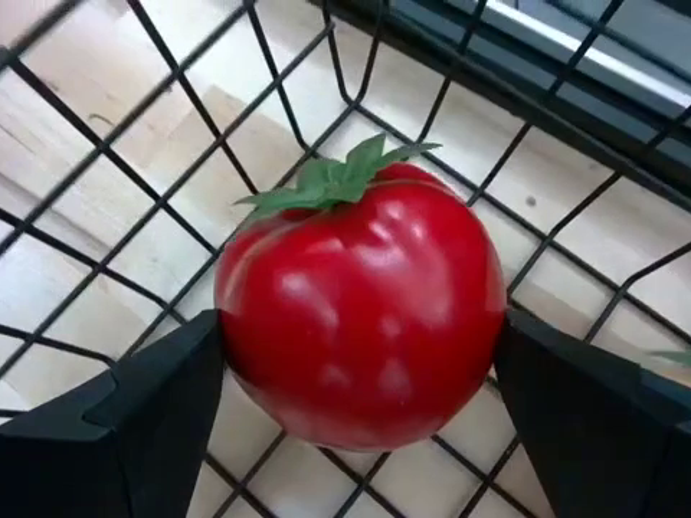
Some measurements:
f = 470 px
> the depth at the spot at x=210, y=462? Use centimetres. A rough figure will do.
15
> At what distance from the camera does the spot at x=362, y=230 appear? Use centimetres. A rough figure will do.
9
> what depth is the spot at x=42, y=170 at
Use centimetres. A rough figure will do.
17
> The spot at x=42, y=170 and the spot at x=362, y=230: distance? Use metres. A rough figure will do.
0.15
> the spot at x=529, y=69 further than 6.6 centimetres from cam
yes
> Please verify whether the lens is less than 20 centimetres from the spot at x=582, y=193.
yes
